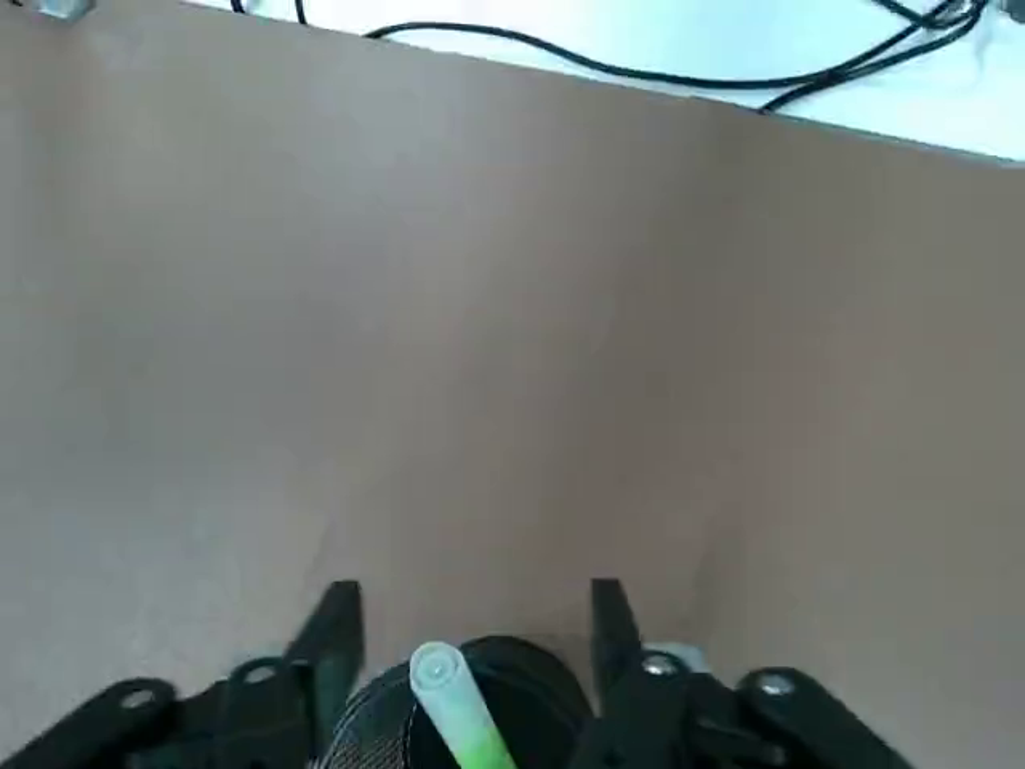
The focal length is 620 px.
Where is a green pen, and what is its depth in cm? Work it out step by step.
Location: (454, 712)
Endpoints: (432, 723), (484, 699)
Size in pixels = √((484 − 432)² + (723 − 699)²) = 57 px
Physical size ≈ 1.6 cm
Distance = focal length × physical size / size in pixels = 620 × 1.6 / 57 = 17.4 cm
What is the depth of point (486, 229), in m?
0.337
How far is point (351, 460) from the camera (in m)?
0.304
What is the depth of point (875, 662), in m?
0.252
